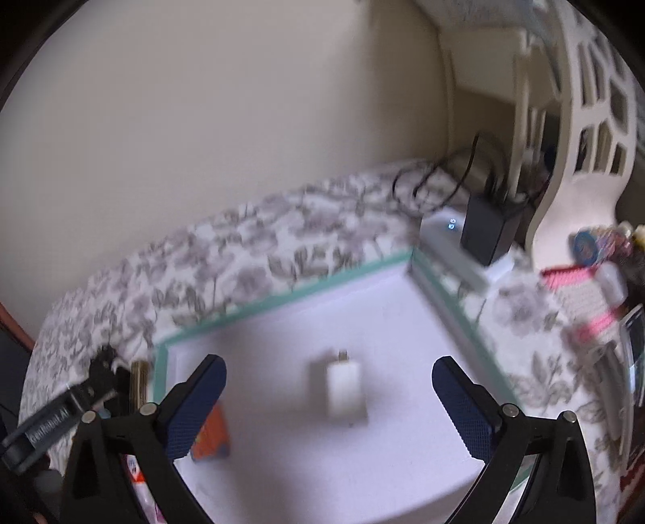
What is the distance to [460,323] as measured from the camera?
185mm

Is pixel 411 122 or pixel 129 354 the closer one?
pixel 129 354

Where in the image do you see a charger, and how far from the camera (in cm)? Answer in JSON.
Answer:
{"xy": [345, 389], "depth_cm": 15.3}

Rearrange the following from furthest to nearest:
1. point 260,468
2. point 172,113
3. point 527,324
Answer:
1. point 172,113
2. point 527,324
3. point 260,468

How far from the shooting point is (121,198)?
364 mm

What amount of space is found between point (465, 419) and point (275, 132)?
1.489 ft

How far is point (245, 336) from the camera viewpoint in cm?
23.8

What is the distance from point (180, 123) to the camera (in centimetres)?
30.9

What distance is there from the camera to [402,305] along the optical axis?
8.97 inches

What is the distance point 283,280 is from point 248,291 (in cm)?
4.5

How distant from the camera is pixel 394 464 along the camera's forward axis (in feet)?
0.460

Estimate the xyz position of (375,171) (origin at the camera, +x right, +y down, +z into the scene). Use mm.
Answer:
(90, -209, 418)

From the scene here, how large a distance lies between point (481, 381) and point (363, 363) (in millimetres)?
103

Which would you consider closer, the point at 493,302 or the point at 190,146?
the point at 493,302

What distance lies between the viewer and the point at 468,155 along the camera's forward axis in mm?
398

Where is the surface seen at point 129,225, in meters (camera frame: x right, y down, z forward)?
(-0.433, -0.130, 0.406)

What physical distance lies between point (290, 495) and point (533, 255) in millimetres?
355

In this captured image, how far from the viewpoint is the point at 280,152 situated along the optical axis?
39.4cm
